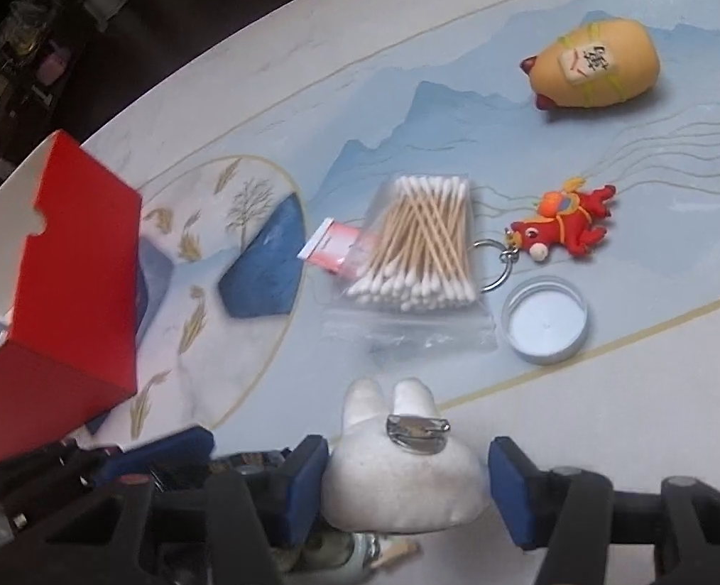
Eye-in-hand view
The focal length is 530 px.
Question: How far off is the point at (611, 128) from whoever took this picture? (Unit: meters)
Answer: 0.267 m

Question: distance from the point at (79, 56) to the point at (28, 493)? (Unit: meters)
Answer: 4.208 m

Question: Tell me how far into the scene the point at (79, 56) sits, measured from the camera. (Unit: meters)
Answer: 3.345 m

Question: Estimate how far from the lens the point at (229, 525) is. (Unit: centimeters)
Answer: 7.5 cm

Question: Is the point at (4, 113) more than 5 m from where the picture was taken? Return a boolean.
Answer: false

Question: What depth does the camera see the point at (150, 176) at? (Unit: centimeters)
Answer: 47.4 cm

